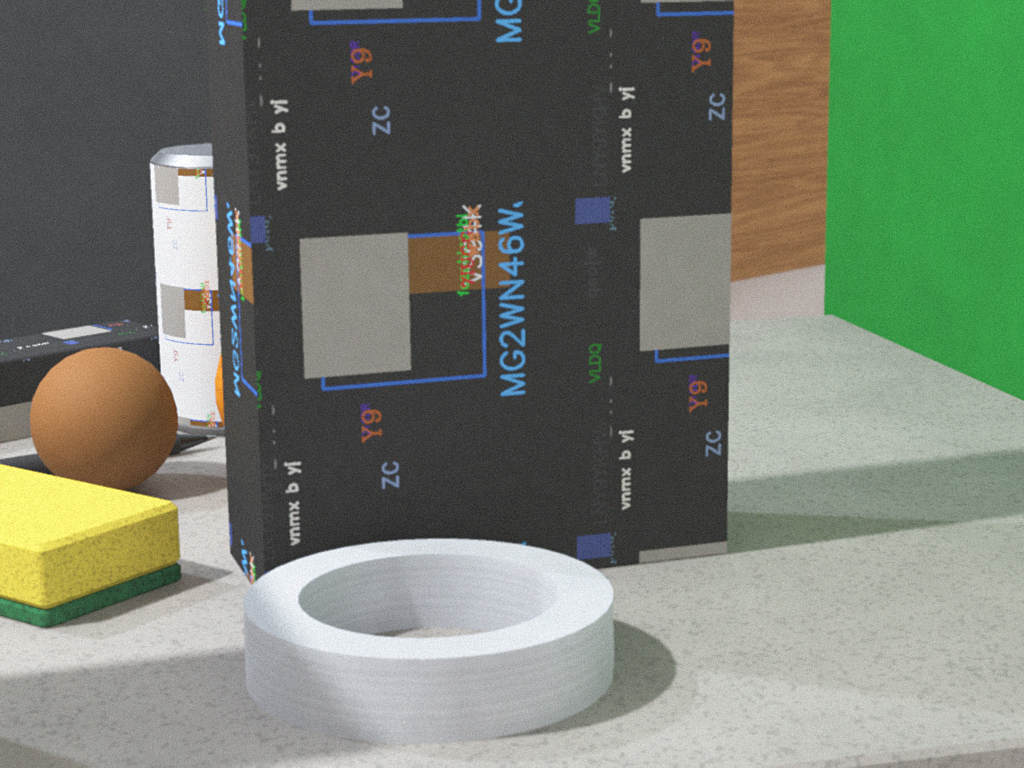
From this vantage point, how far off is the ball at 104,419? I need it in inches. 29.2
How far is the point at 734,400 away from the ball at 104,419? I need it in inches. 12.2
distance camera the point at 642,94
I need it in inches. 25.2
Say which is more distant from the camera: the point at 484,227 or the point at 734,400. point at 734,400
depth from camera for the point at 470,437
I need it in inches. 25.4
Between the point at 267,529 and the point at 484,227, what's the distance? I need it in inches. 4.7
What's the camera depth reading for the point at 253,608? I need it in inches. 22.1
